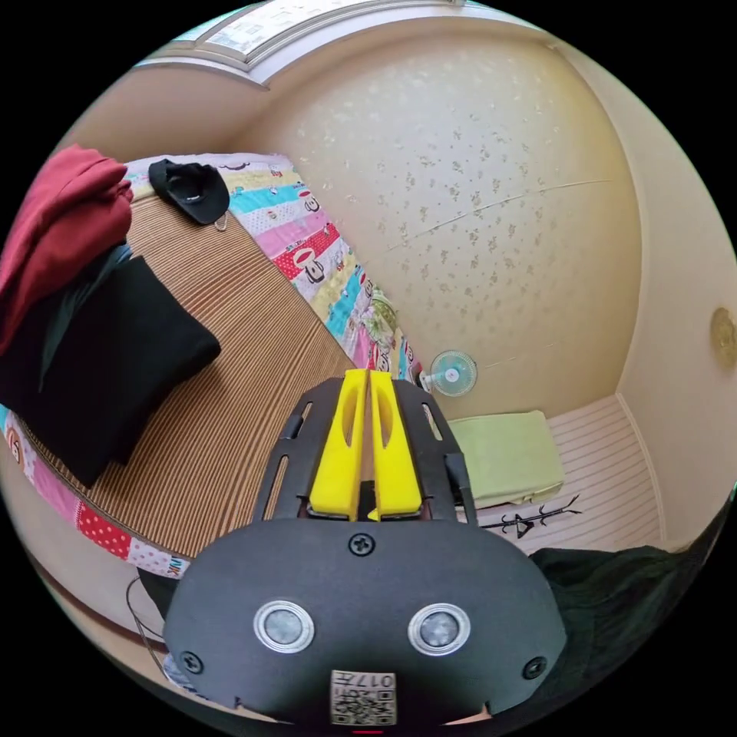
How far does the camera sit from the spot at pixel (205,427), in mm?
371 millimeters
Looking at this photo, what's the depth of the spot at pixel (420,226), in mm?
1179 millimeters
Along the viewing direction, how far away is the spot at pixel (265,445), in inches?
19.5 inches
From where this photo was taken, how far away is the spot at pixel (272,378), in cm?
57.6 centimeters
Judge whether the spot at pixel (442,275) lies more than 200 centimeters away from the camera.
No
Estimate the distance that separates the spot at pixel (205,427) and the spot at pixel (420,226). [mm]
1492 millimeters
